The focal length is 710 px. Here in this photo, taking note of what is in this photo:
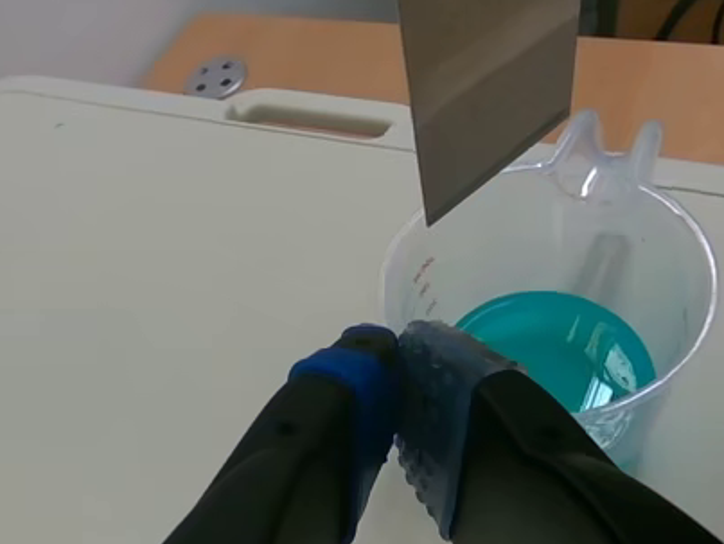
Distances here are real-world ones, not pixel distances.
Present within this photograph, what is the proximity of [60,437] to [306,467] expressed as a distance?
0.280 m

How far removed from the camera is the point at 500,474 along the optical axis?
0.269 feet

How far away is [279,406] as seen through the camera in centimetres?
8.6

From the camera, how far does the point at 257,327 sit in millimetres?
331

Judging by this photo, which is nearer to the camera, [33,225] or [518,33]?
[518,33]

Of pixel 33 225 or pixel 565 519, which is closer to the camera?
pixel 565 519

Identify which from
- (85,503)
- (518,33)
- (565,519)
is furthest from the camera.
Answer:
(85,503)

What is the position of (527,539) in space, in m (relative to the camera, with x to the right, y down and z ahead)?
(0.018, 0.030, 0.076)

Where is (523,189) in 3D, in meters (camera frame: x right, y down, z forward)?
(0.055, -0.028, 0.247)

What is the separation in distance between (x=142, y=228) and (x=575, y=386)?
24.7 centimetres

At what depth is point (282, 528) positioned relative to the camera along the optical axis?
0.215ft

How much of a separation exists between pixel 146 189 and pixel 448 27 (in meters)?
0.312

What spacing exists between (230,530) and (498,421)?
3.5cm

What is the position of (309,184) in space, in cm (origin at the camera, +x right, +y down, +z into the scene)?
(-2.8, -4.7, 38.6)

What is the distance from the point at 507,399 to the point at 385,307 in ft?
0.455

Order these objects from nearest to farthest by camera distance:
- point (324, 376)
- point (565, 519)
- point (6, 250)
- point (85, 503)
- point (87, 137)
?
point (565, 519), point (324, 376), point (85, 503), point (6, 250), point (87, 137)

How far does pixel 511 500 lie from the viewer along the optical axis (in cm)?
8.0

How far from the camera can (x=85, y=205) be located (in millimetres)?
411

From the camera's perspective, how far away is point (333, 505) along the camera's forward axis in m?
0.087

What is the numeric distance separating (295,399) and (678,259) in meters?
0.178

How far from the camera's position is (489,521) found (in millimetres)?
85

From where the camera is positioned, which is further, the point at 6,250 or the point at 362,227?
the point at 6,250

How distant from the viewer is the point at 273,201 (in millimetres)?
382
